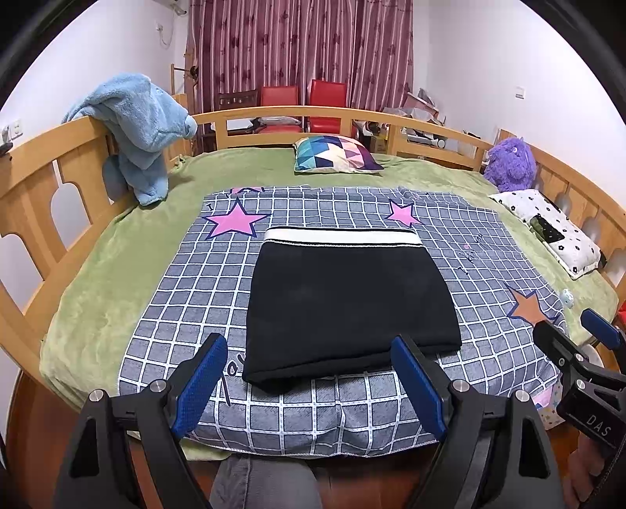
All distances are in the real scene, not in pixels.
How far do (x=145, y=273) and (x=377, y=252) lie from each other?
1.587ft

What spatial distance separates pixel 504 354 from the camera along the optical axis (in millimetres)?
315

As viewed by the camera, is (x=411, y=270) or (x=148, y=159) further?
(x=148, y=159)

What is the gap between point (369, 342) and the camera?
0.295 m

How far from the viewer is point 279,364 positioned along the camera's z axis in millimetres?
265

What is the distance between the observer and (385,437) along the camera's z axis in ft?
0.867

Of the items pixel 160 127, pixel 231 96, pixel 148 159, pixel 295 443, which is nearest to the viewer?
pixel 295 443

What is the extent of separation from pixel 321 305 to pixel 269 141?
1.101 m

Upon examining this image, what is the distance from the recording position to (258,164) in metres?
0.976

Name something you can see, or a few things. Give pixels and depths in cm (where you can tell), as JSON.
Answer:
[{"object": "green blanket", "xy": [117, 255], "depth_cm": 48.3}, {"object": "patterned cushion", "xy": [337, 155], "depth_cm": 90.5}, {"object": "blue plush robe", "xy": [145, 129], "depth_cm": 50.6}, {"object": "grey checked sheet", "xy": [188, 298], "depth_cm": 39.5}, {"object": "white flowered pillow", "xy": [552, 231]}, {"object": "wooden rail", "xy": [35, 188]}]

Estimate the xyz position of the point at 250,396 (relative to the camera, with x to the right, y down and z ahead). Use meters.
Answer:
(-0.077, 0.163, 0.280)

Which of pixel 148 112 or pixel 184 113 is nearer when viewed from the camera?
pixel 148 112

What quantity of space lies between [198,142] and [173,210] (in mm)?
1738

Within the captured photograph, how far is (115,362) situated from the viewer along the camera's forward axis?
0.272m

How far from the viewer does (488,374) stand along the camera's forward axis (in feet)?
0.966

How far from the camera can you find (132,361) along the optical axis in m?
0.283

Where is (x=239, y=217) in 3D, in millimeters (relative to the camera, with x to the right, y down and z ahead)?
(-188, -149, 620)

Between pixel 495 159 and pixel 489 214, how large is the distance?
802mm
